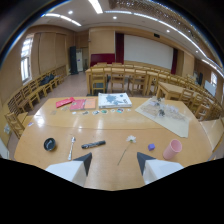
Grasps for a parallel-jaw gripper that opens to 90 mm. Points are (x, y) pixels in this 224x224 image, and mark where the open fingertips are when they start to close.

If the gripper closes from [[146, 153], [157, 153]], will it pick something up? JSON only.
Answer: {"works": false, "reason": "misses"}

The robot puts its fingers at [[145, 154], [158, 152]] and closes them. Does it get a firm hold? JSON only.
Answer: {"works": false, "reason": "misses"}

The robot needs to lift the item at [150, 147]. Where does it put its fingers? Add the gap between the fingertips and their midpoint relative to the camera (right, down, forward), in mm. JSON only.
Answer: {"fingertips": [[146, 144], [154, 150]], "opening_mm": 62, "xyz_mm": [221, 199, 436]}

